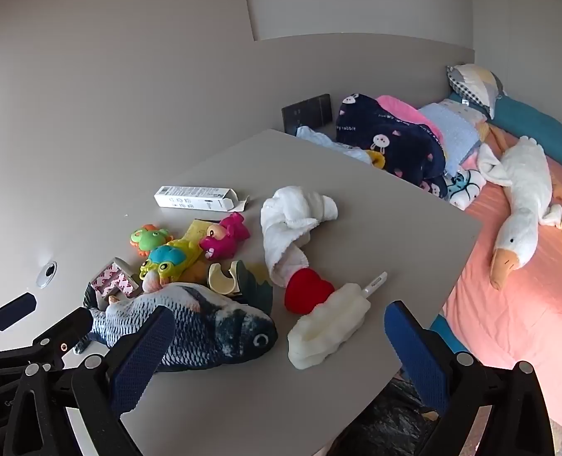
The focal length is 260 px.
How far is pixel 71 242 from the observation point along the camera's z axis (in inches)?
14.87

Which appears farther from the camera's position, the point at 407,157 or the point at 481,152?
the point at 481,152

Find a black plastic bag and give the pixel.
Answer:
(386,432)

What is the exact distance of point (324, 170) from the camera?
0.41 meters

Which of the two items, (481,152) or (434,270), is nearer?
(434,270)

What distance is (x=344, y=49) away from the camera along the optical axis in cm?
58.7

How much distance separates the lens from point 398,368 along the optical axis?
0.610ft

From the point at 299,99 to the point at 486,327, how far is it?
90.7 centimetres

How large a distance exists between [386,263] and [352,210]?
9.5 cm

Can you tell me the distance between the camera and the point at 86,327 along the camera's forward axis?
12.3 cm

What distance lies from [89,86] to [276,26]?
404 mm

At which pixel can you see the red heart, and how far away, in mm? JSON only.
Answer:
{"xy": [308, 289], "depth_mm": 234}

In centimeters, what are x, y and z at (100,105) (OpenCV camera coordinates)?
(-30.2, -21.0, 31.3)

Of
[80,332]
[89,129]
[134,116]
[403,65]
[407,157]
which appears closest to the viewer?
[80,332]

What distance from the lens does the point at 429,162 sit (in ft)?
1.59

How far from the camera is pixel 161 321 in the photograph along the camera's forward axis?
0.10 meters

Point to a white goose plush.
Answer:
[521, 201]

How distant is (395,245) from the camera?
284mm

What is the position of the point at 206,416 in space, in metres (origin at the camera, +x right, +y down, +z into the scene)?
(-0.066, 0.167, 0.174)

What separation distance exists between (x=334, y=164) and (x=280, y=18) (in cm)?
37.5

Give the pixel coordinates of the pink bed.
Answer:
(548, 329)
